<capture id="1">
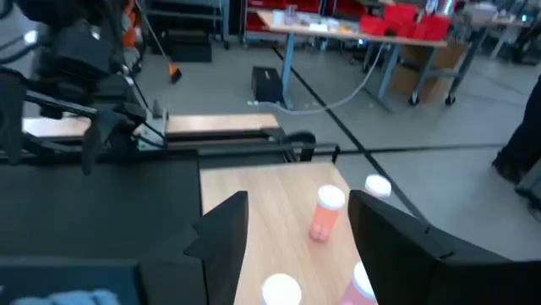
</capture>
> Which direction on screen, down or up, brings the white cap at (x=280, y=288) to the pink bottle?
Up
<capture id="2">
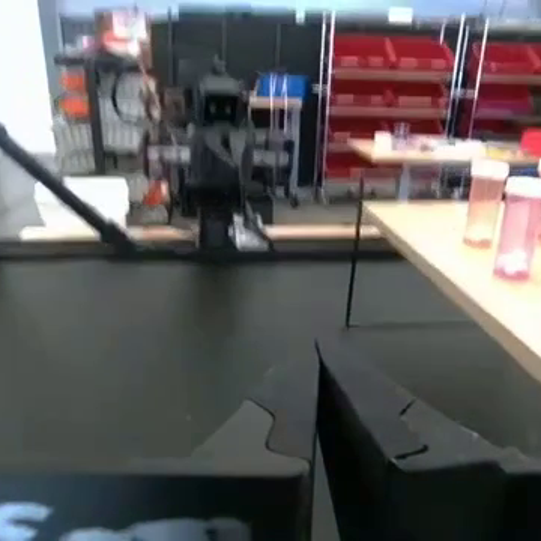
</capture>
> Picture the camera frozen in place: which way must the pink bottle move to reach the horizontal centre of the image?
Left
